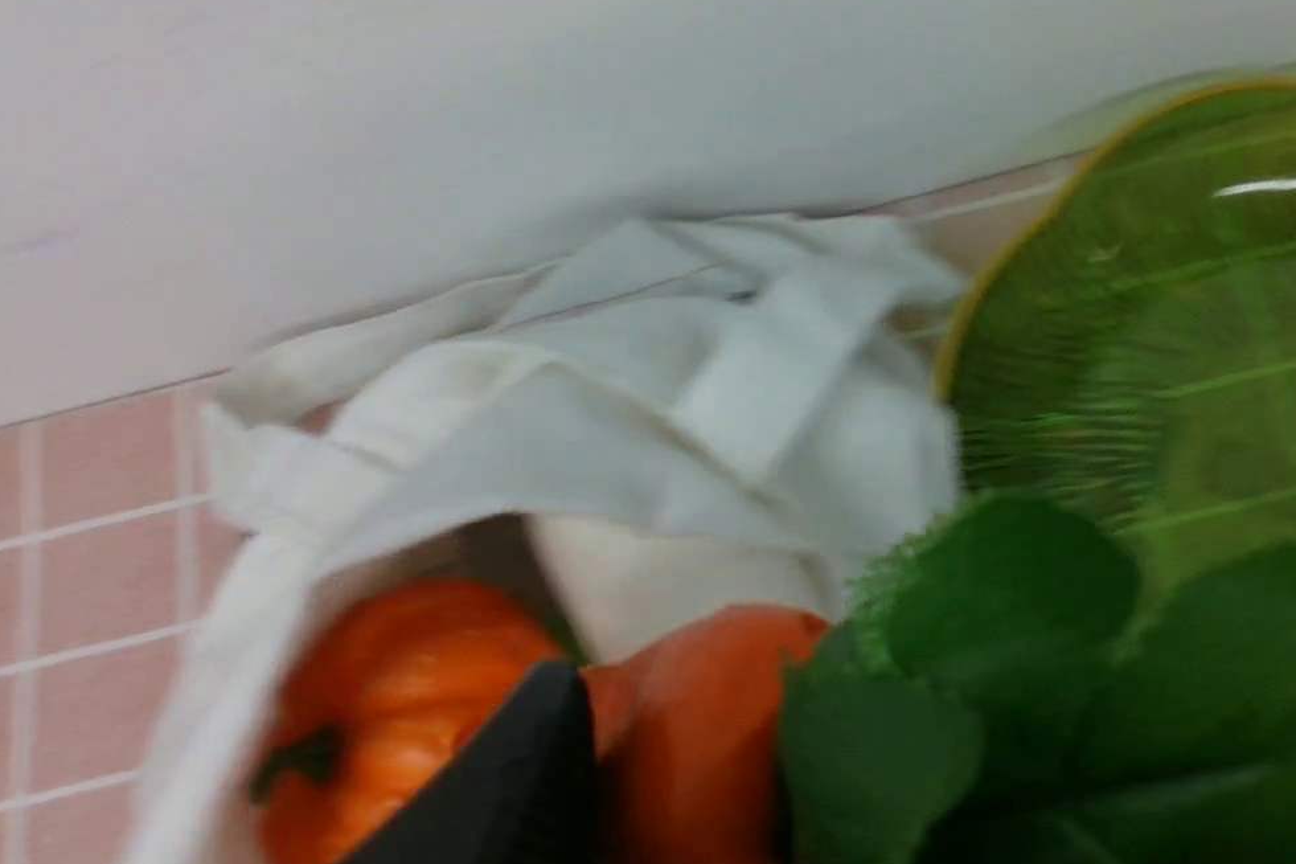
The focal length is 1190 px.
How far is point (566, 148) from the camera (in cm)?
32.3
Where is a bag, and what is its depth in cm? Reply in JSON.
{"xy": [683, 410], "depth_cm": 24.5}
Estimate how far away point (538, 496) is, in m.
0.235
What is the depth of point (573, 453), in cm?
24.6
